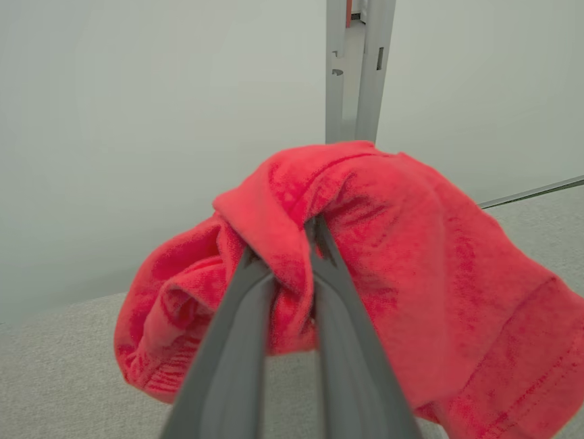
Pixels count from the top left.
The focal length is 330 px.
**Question:** Is the point at 207,184 less than 30 centimetres away from where the picture was taken? (Y/N)
**Answer:** N.

**Question:** Is the point at 564,35 less than 80 centimetres away from where the picture was taken? (Y/N)
**Answer:** Y.

**Question:** Is the point at 537,41 less than 23 centimetres away from where the picture was taken? (Y/N)
**Answer:** N.

**Question:** Is the point at 54,124 less than 69 centimetres away from where the picture was taken? (Y/N)
**Answer:** Y.

**Question:** Is the point at 62,176 less than 24 centimetres away from where the picture was taken? (Y/N)
**Answer:** N.

**Question:** Is the point at 38,239 less than 30 centimetres away from where the picture was taken? (Y/N)
**Answer:** N.

